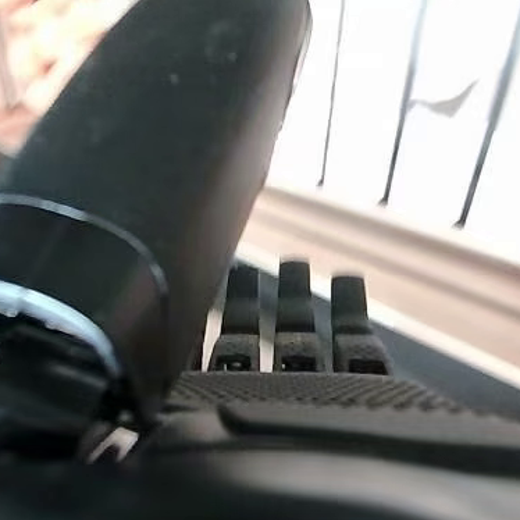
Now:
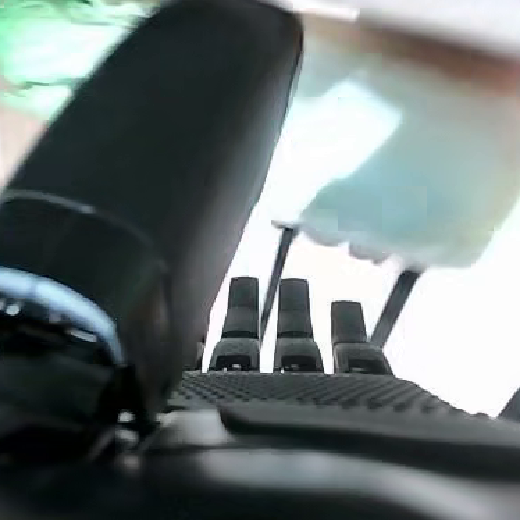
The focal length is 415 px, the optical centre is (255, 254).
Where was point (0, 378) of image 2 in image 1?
on the gripper
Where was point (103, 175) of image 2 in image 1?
on the gripper
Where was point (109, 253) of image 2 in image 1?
on the gripper
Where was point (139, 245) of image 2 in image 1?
on the gripper
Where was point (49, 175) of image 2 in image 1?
on the gripper
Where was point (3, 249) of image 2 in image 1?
on the gripper
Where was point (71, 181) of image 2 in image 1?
on the gripper
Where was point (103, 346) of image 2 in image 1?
on the gripper
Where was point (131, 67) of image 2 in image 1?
on the gripper
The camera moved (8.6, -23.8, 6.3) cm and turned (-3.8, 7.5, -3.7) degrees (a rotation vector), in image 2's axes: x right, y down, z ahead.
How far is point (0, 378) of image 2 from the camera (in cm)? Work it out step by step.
In image 1: it moves with the camera, so can't triangulate
Estimated depth ≈ 5.3 cm
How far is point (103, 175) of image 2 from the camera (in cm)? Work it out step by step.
In image 1: it moves with the camera, so can't triangulate
Estimated depth ≈ 5.8 cm
